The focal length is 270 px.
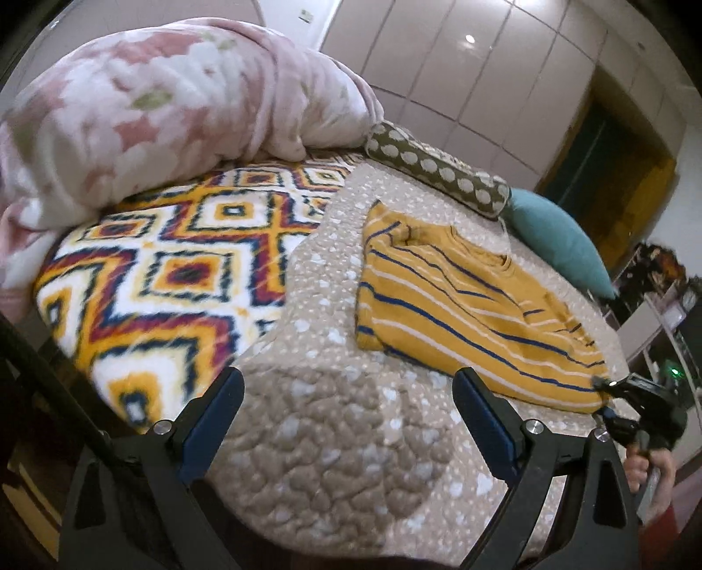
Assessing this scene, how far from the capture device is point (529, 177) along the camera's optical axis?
1.75 metres

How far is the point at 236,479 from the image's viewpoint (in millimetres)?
116

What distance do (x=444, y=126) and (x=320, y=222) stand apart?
2.06 meters

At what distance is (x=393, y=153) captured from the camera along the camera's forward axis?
2.019 feet

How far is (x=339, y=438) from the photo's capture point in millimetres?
149

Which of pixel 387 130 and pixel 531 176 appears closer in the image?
pixel 387 130

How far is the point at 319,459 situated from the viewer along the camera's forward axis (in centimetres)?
13.7

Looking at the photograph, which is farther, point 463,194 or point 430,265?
point 463,194

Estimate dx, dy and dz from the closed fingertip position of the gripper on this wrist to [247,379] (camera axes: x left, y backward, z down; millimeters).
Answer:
(63, -24, 18)

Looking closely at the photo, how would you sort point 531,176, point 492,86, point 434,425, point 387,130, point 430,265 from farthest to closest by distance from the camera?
point 531,176
point 492,86
point 387,130
point 430,265
point 434,425

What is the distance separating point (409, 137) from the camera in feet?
2.00

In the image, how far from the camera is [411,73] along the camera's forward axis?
1.55 m

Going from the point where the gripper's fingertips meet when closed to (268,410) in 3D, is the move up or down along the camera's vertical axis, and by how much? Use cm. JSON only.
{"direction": "down", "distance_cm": 3.4}

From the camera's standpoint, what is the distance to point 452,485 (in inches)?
5.70

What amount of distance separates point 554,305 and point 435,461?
364 millimetres

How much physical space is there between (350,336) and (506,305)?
7.97 inches

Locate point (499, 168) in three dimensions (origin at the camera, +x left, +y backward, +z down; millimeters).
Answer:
(-1257, -1811, -1053)

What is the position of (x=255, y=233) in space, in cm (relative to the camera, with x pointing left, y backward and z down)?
(10.5, -28.5, -6.9)

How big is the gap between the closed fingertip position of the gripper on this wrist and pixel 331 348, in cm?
7.1

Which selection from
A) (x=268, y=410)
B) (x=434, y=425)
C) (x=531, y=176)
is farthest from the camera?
(x=531, y=176)

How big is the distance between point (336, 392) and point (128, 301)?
0.17 metres

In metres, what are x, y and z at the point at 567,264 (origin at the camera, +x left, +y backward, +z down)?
(-0.597, -0.557, -0.082)

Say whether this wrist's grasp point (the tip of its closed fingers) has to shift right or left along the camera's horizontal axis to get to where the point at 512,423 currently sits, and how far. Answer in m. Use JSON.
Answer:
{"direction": "right", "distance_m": 0.052}

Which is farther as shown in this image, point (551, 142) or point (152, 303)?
point (551, 142)

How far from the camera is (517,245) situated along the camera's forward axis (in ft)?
1.94

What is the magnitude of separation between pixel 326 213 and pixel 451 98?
206.9cm

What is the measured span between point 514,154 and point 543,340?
2.20 meters
